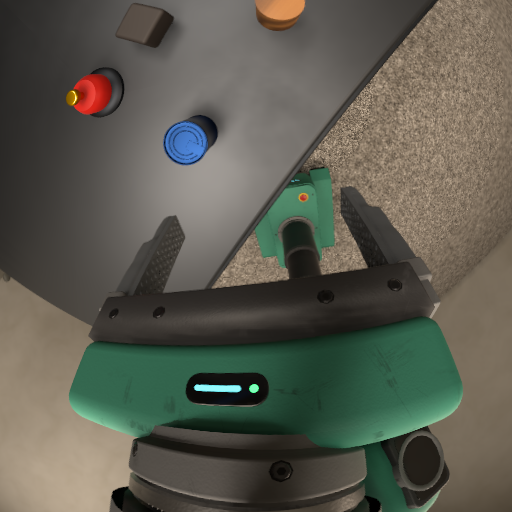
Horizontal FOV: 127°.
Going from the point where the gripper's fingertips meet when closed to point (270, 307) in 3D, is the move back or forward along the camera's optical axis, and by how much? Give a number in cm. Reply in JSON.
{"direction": "back", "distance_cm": 8.9}

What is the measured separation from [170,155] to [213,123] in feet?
0.29

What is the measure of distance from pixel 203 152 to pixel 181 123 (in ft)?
0.16

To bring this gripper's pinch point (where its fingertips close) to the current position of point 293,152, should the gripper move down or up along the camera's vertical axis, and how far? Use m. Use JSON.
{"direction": "up", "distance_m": 0.139}

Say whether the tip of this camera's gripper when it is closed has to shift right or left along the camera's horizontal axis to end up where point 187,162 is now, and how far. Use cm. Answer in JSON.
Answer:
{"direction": "left", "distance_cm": 9.4}

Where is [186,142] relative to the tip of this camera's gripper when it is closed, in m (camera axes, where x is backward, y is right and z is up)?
(-0.116, -0.092, 0.119)

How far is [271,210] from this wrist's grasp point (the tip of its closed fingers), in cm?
98.5

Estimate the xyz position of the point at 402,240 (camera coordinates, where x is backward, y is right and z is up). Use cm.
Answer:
(-8.7, 6.4, 0.7)

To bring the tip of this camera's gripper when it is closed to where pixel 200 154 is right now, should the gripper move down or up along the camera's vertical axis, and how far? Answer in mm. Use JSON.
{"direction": "up", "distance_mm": 104}

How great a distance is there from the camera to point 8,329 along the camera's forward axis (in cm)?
132.2

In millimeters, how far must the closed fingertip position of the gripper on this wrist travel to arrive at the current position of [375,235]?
80

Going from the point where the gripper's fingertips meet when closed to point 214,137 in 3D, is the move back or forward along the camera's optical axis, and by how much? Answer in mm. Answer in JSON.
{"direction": "forward", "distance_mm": 157}

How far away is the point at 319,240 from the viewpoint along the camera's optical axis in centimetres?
122.3

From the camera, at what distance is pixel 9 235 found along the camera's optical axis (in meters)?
0.45

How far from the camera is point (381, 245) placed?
0.09m

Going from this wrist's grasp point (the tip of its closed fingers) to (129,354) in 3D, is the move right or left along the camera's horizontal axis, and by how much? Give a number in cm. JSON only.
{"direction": "left", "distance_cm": 3.7}

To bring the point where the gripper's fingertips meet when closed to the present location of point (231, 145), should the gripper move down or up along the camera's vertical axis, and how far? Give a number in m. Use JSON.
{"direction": "up", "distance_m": 0.149}

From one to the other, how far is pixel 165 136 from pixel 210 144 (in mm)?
64

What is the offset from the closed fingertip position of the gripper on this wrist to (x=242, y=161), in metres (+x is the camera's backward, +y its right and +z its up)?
(-0.207, -0.023, 0.127)

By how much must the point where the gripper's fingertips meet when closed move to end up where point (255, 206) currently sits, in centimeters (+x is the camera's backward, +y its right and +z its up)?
(-26.3, -0.2, 6.1)
